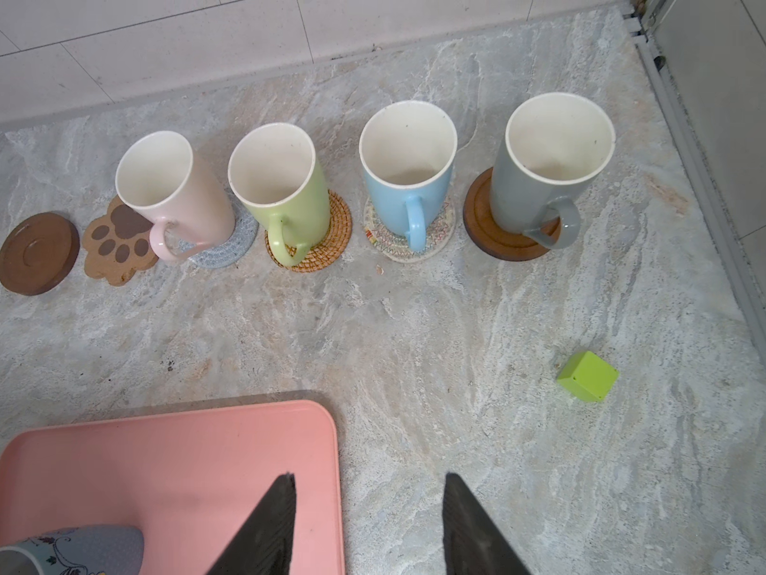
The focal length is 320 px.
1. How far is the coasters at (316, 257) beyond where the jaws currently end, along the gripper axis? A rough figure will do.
Something like 30 cm.
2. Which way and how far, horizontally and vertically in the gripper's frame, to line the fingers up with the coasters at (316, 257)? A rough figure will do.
Shift 6 cm to the left and 3 cm down.
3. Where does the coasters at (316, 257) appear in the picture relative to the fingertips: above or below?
In the picture, the coasters at (316, 257) is above the fingertips.
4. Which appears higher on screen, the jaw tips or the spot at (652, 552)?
In the photo, the jaw tips appear higher than the spot at (652, 552).
